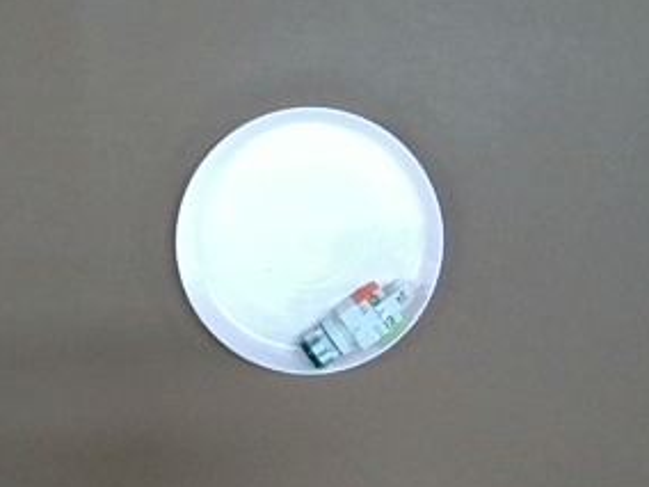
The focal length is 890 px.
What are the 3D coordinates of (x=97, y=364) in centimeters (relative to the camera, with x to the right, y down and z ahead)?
(-16.4, 8.7, 62.3)

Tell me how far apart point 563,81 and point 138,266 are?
12.72 inches

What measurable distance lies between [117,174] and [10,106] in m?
0.089

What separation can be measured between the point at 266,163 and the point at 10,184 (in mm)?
182

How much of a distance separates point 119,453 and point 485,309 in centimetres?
28.3

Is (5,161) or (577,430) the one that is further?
(577,430)

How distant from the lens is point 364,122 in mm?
611

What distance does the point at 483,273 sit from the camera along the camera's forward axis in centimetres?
63.9

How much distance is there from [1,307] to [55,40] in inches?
7.60

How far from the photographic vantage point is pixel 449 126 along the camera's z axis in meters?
0.630

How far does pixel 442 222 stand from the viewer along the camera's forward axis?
621 mm

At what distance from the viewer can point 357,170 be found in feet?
2.046

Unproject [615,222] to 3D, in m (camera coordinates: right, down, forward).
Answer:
(0.203, -0.014, 0.643)

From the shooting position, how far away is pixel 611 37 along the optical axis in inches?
24.96

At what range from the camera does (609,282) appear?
0.645m

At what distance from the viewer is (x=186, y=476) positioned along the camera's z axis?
63.2 centimetres

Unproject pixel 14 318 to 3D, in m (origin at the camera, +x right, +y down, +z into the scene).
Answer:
(-0.223, 0.054, 0.616)

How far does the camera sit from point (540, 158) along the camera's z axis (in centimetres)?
63.6

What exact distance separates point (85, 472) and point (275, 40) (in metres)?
0.338
